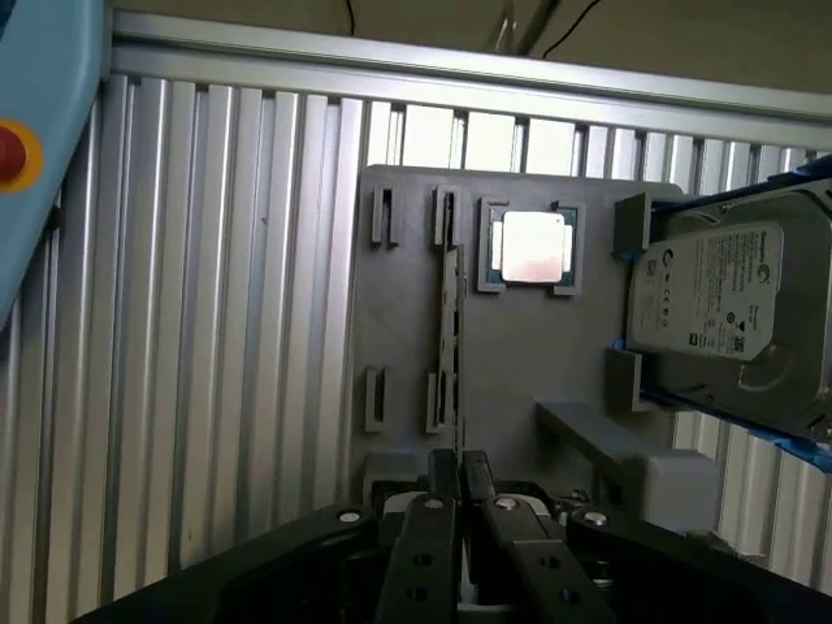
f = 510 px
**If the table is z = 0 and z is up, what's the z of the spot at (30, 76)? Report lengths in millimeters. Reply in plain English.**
The spot at (30, 76) is 47 mm above the table.

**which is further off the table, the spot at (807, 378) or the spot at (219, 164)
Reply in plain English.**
Of the spot at (807, 378) and the spot at (219, 164), the spot at (807, 378) is higher.

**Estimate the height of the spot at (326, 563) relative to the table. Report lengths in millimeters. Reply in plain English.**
Measured up from the table, the spot at (326, 563) is at 230 mm.

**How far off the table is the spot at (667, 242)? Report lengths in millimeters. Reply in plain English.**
The spot at (667, 242) is 55 mm above the table.

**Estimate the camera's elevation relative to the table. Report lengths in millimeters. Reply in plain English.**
The camera is 325 mm above the table.

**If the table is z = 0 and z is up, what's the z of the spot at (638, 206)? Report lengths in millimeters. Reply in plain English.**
Measured up from the table, the spot at (638, 206) is at 41 mm.

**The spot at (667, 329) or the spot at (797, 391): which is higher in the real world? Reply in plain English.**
The one that's higher is the spot at (797, 391).

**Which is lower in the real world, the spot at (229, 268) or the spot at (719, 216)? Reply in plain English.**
The one that's lower is the spot at (229, 268).

